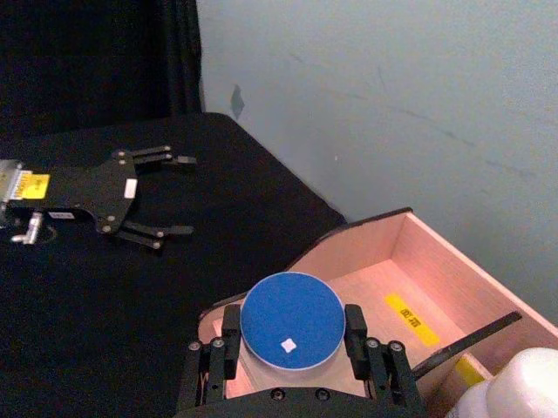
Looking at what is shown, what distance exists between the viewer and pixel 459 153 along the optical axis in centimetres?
32.0

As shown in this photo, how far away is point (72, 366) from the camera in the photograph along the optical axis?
30.5cm

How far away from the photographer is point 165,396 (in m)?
0.289

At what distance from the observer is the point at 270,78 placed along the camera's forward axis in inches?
23.16

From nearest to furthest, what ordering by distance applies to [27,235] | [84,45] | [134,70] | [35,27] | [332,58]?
1. [27,235]
2. [332,58]
3. [35,27]
4. [84,45]
5. [134,70]

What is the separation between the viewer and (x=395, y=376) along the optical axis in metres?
0.125

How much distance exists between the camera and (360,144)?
0.437 metres

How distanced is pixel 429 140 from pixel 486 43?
0.098 m

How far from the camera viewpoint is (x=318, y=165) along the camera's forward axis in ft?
1.746

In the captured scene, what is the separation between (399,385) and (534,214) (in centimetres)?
23.6

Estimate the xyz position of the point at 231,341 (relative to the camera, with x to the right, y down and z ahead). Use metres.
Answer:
(-0.019, 0.055, 0.141)

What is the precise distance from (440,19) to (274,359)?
0.316 m

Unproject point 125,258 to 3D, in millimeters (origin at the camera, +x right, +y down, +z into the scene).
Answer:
(-184, 60, 416)

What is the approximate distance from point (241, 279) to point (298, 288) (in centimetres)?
24.8

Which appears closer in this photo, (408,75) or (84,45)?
(408,75)

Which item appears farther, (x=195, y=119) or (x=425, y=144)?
(x=195, y=119)

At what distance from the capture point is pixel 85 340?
327mm

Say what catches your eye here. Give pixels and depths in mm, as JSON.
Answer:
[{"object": "jar", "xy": [291, 318], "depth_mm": 155}]
